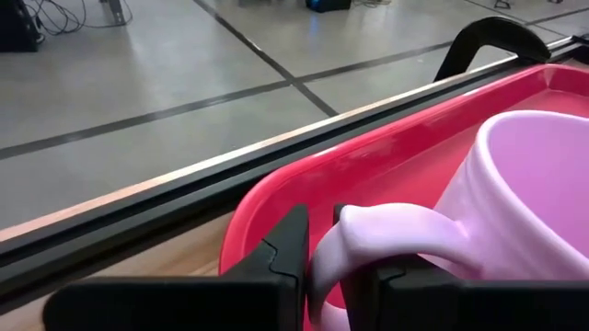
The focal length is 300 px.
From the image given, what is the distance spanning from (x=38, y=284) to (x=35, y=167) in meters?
1.58

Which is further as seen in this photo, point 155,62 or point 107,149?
point 155,62

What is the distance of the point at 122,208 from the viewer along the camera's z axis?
5.73 inches

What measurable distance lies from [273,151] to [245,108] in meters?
1.65

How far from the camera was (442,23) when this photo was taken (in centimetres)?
335.8

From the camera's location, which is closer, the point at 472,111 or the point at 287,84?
the point at 472,111

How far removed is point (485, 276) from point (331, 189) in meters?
0.11

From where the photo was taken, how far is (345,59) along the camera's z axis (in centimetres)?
239.9

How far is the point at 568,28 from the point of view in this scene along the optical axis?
3.28 meters

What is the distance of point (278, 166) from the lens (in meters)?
0.18

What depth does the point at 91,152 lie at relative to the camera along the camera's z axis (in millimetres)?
1407

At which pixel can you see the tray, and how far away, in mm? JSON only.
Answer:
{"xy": [304, 179], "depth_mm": 168}

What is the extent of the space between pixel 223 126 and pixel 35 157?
86.2 centimetres

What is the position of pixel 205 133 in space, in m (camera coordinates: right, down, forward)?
(-0.478, -0.185, 1.574)

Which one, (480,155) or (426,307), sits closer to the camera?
(426,307)

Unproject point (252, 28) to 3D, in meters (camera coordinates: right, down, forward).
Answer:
(-0.390, -1.249, 2.654)

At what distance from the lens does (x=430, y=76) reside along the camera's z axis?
233.6cm

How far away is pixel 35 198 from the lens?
1200mm
